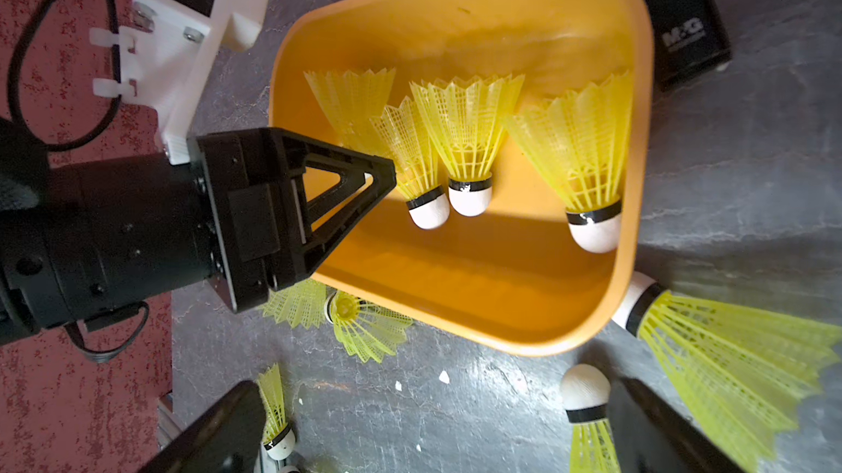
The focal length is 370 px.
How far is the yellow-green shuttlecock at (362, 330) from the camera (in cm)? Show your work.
Real size ≈ 6.1 cm
Edge pixels: (326, 315), (398, 345)
Size in the image = sqrt((398 - 326)^2 + (345 - 315)^2) = 78 px
Distance from the camera = focal length * real size / size in the image = 370 * 6.1 / 78 = 28.9 cm
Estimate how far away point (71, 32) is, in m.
0.507
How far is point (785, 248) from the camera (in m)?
0.158
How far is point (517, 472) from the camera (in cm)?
23.6
